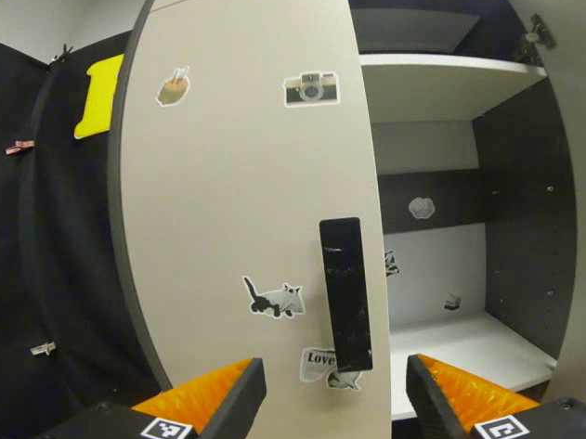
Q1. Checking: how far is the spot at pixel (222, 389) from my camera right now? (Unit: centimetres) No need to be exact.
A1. 11 centimetres

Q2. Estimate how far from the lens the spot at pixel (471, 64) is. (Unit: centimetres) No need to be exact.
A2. 25 centimetres

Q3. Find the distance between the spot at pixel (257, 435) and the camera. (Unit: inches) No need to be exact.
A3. 11 inches

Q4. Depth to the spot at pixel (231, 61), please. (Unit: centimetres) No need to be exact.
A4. 26 centimetres

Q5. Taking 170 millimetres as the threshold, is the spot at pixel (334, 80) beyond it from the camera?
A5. yes

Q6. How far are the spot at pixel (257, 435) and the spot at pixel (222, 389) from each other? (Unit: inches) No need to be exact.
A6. 11 inches

